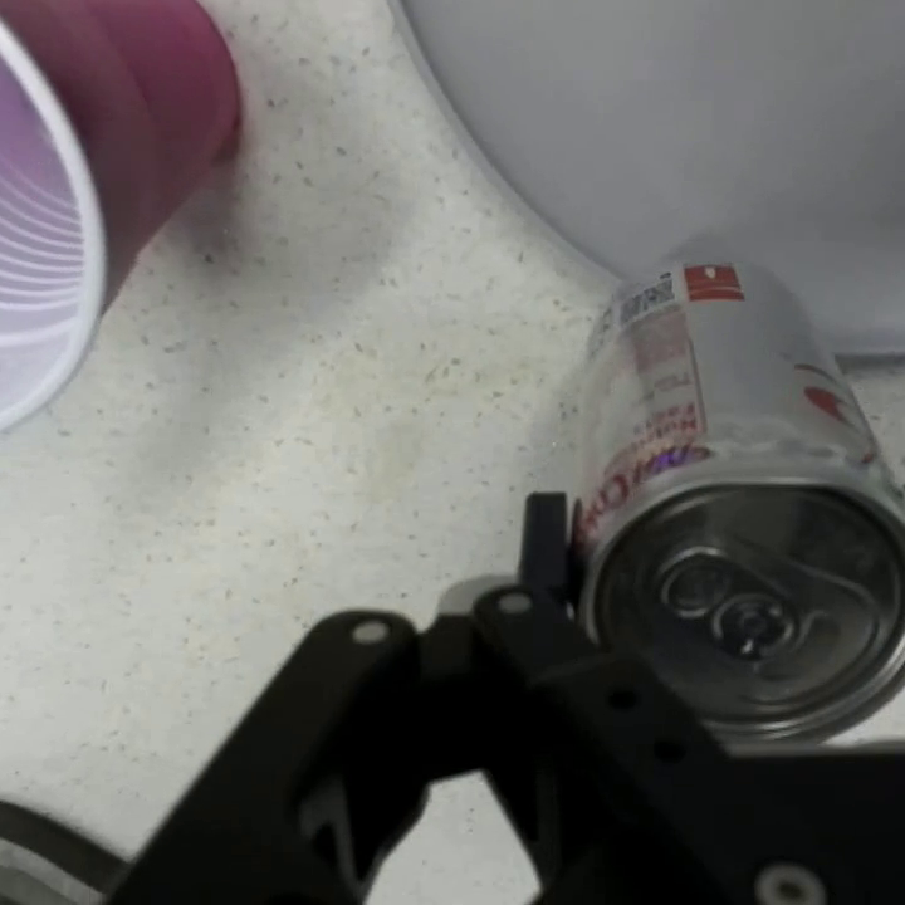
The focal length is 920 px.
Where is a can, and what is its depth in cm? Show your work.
Pixel: (751, 548)
Edge pixels: (581, 590), (872, 435)
Size in pixels = √((872 - 581)² + (590 - 435)²) = 330 px
Real size ≈ 5.4 cm
Distance = focal length × real size / size in pixels = 920 × 5.4 / 330 = 15.1 cm
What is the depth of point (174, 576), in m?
0.333
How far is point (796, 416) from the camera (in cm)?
14.9
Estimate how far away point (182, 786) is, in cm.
39.1
